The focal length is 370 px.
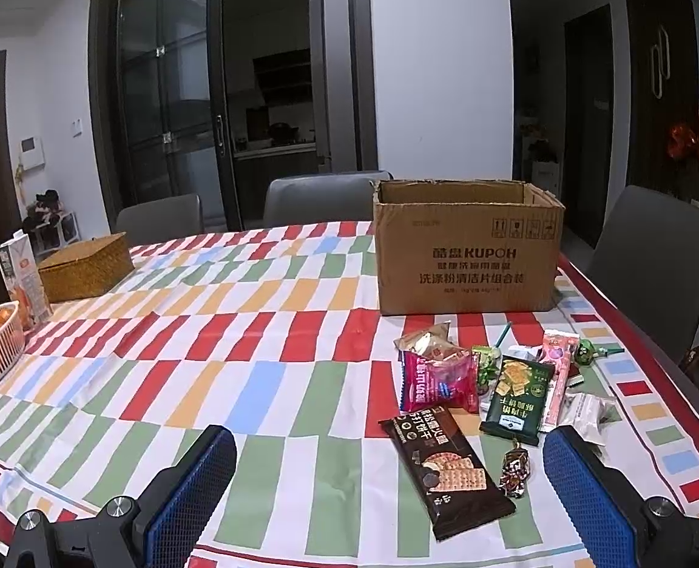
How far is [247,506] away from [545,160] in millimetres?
3866

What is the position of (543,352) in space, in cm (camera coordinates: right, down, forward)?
(19.5, 6.6, 33.6)

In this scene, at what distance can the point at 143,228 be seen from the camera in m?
1.037

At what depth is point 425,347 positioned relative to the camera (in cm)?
35.8

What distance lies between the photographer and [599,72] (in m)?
2.189

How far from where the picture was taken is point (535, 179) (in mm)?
3293

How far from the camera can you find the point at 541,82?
3.238 m

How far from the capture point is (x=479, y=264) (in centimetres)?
43.3

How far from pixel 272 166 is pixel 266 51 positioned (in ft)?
4.086

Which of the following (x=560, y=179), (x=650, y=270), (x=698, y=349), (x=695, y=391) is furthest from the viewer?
(x=560, y=179)

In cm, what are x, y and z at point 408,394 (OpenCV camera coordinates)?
(5.2, 10.0, 32.5)

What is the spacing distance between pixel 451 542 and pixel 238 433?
211mm

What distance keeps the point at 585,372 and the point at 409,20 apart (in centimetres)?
152.9

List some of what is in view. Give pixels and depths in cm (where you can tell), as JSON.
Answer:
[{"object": "cardboard box", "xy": [467, 250], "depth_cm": 42.6}, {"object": "snacks", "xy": [491, 389]}]

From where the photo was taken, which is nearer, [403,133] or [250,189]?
[403,133]

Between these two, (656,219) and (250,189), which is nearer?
(656,219)

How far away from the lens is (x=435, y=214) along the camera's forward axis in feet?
1.349

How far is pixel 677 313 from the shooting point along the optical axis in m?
0.580
